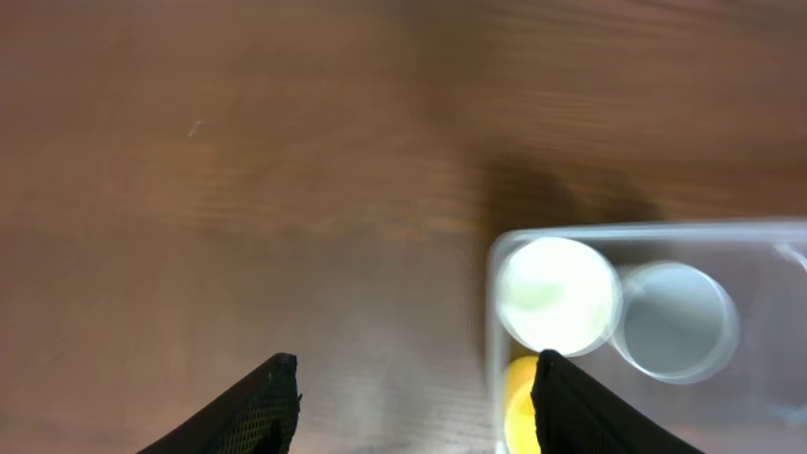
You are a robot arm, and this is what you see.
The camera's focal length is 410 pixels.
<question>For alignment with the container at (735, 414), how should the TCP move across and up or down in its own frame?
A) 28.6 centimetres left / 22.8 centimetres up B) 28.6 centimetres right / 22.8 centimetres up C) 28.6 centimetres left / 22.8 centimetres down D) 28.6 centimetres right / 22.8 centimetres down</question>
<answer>D) 28.6 centimetres right / 22.8 centimetres down</answer>
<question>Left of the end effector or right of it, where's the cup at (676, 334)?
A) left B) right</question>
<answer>B) right</answer>
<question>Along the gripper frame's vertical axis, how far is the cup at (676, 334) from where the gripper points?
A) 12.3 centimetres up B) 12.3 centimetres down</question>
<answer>B) 12.3 centimetres down</answer>
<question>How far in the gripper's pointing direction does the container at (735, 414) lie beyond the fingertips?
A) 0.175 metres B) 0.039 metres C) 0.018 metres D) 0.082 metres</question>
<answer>A) 0.175 metres</answer>
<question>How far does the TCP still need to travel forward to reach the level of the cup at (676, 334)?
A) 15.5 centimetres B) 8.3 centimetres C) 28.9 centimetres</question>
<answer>A) 15.5 centimetres</answer>
